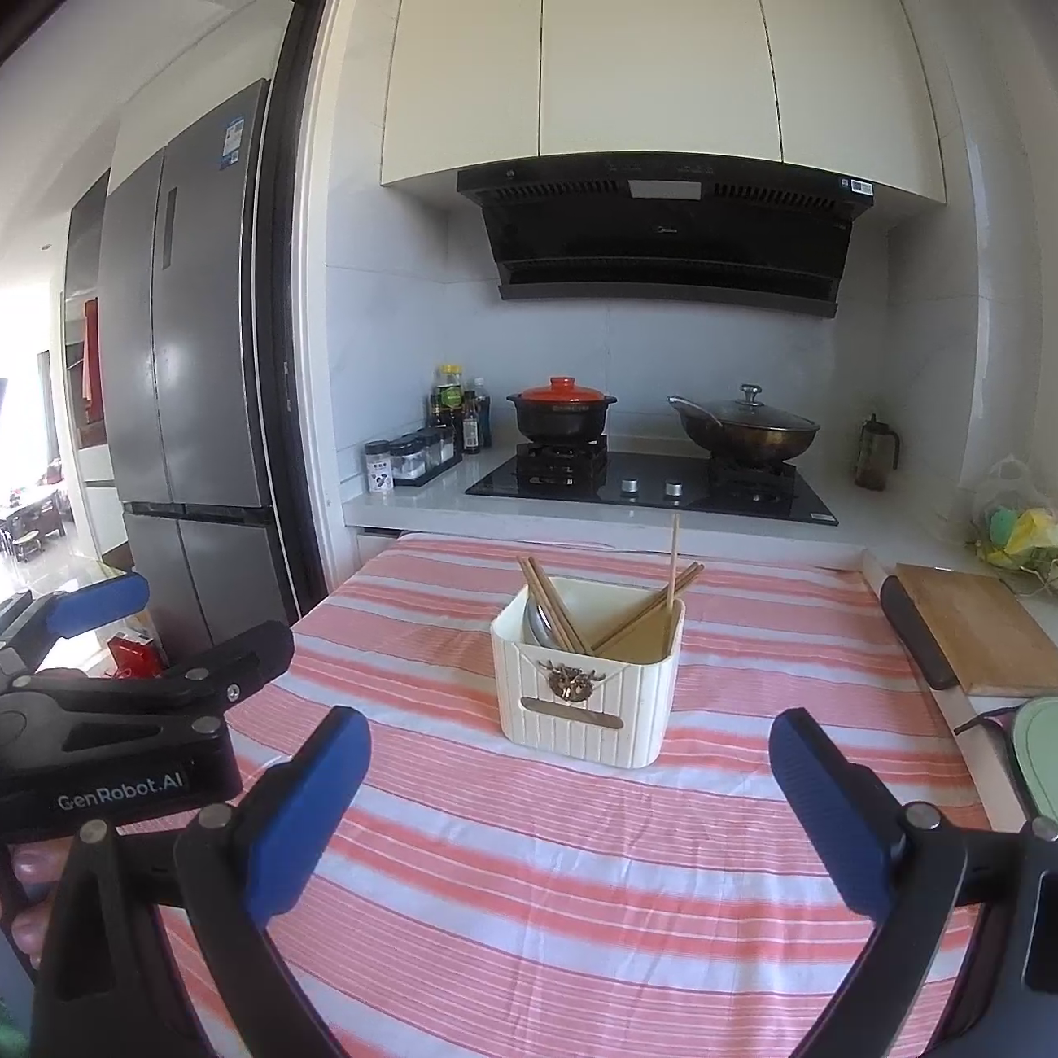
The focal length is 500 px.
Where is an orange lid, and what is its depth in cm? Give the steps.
Location: (560, 391)
Edge pixels: (527, 389), (594, 389)
Apparent span = 594 - 527 = 67 px
Actual span: about 15.4 cm
Distance = focal length * actual span / apparent span = 500 * 15.4 / 67 = 114.9 cm
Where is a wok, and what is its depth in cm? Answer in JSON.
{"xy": [749, 431], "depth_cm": 91.6}
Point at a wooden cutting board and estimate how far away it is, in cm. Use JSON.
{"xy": [981, 648], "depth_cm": 44.6}
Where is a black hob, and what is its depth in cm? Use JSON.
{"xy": [587, 475], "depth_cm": 108.8}
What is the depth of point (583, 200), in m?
0.940
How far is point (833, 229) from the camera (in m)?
0.845
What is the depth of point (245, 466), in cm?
93.3
